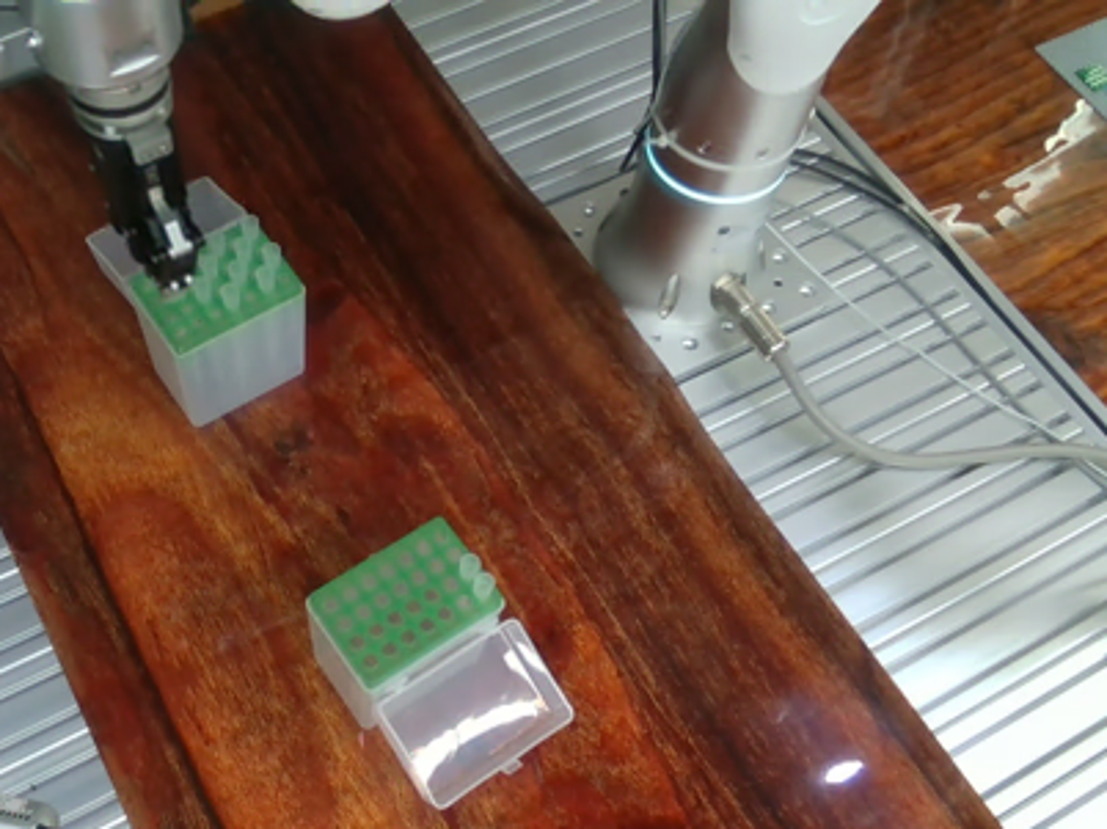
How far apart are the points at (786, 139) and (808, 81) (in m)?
0.064
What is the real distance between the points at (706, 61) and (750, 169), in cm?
11.0
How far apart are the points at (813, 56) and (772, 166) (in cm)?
12.5
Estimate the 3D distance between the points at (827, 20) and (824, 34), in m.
0.014
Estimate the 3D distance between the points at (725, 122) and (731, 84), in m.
0.039
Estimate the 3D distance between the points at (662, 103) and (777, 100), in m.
0.105
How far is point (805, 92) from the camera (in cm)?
98.4
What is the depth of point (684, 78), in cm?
100.7
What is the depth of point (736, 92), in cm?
97.4
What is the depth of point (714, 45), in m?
0.958
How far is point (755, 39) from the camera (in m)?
0.917
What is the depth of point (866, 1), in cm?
90.4
